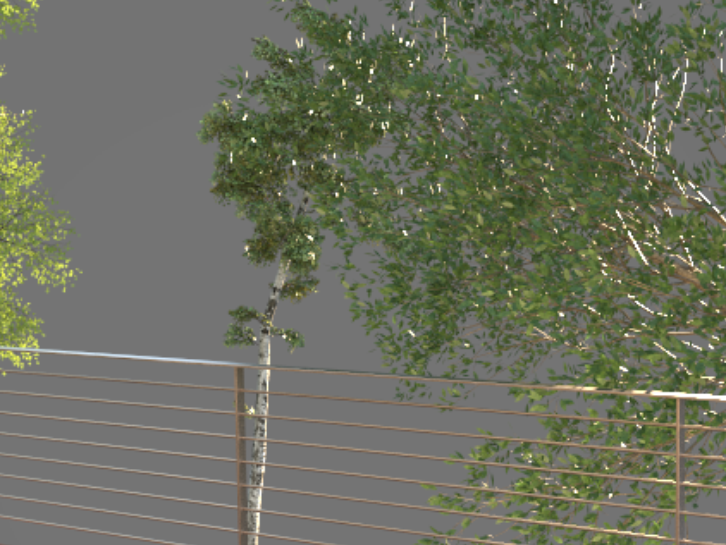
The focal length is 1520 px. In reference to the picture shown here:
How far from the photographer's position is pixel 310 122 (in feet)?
82.1

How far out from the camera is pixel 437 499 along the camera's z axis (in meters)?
9.04

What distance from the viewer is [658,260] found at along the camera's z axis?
36.5 ft

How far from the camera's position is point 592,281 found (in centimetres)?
703

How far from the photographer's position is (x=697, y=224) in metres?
7.01

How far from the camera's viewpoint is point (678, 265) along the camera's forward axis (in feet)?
36.4

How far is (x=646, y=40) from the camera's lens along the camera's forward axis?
31.7ft
